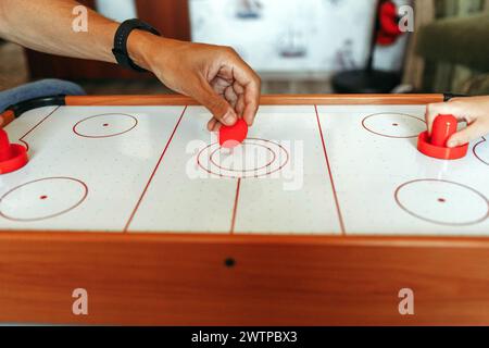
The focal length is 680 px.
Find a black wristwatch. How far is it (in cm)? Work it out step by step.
Location: (123, 41)
Edge pixels: (121, 65), (136, 19)
Span in pixels = √((136 - 121)² + (65 - 19)²) = 48 px
Real span ≈ 6.2 cm
Distance = focal length · real span / span in pixels = 680 · 6.2 / 48 = 87.8 cm
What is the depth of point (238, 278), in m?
0.643
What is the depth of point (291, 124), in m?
0.869
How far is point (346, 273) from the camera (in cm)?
63.3
